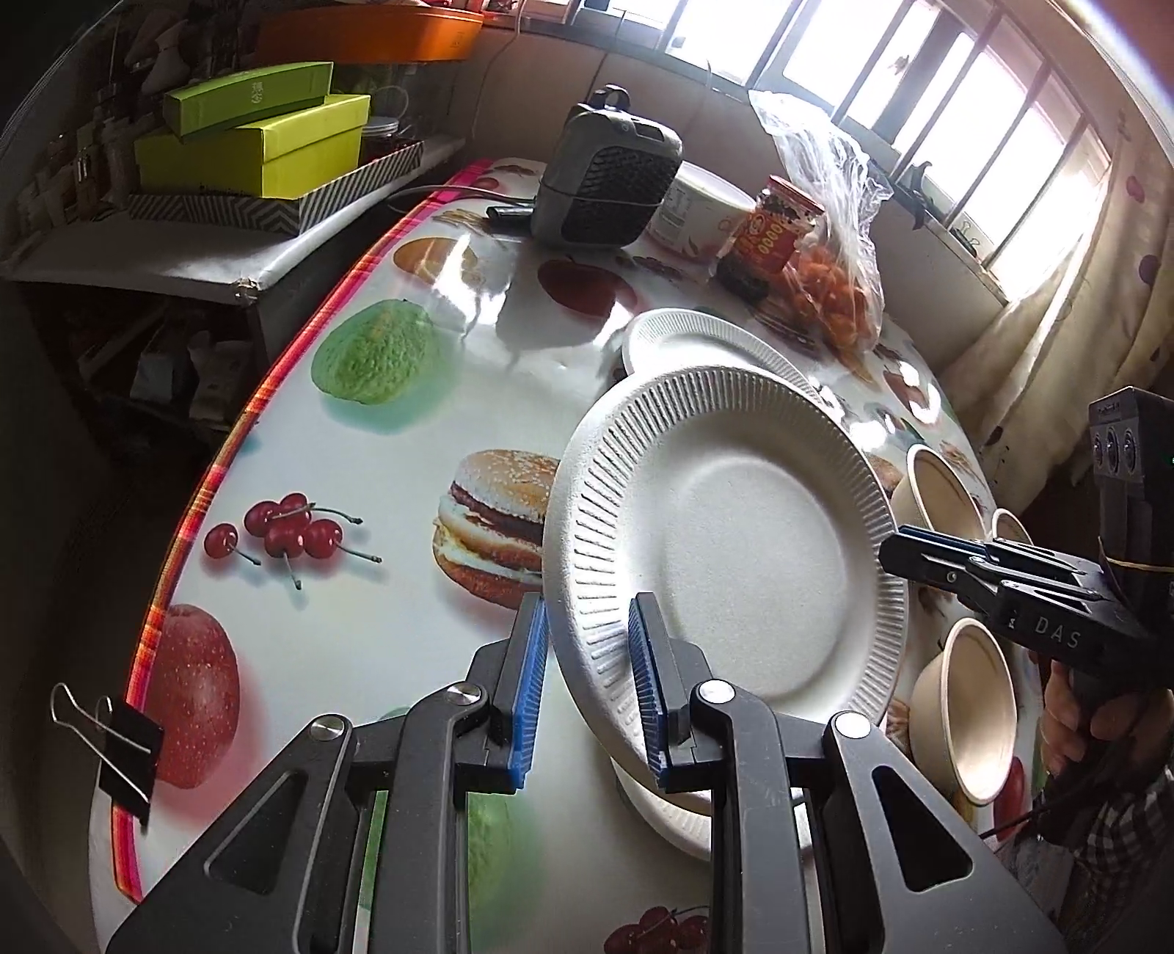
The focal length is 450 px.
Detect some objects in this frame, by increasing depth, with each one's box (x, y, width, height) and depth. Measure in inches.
- black portable speaker: [531, 86, 152, 162], 11.2 in
- beige paper cup: [890, 445, 97, 96], 12.1 in
- red food jar: [716, 176, 107, 128], 15.0 in
- clear plastic bag: [750, 91, 142, 261], 16.4 in

